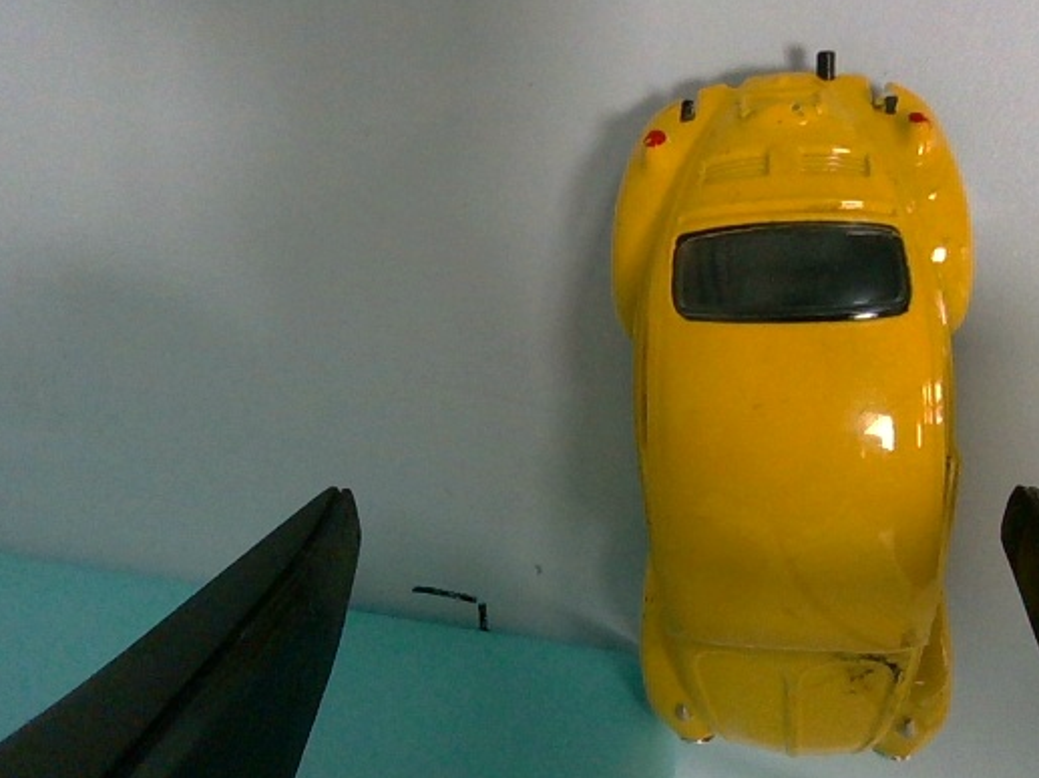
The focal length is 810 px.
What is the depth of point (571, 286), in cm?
12.0
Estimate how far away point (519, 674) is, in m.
0.135
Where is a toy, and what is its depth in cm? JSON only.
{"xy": [798, 437], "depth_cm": 8.2}
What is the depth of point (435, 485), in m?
0.139
